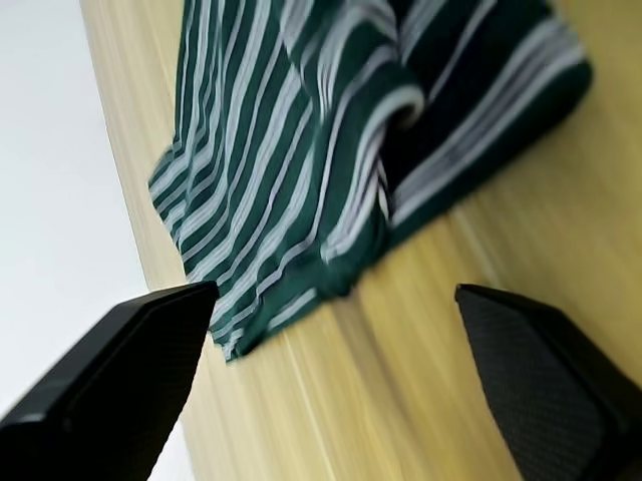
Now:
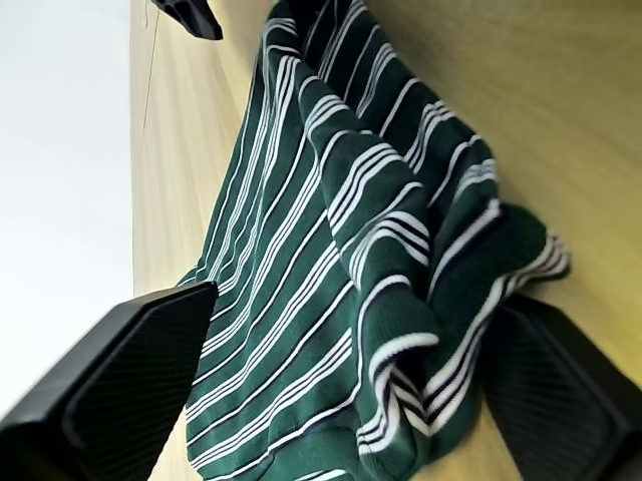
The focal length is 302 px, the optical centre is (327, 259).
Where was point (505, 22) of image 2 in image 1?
out of view
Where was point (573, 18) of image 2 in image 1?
out of view
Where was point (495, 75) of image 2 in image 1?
out of view
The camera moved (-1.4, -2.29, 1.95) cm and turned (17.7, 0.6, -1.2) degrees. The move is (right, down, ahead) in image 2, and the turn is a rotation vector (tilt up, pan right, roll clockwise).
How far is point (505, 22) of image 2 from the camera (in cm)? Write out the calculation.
In image 1: out of view, so can't triangulate
Depth by eye: about 9.0 cm
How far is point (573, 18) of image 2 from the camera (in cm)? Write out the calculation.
In image 1: out of view, so can't triangulate
Depth by eye: about 7.7 cm
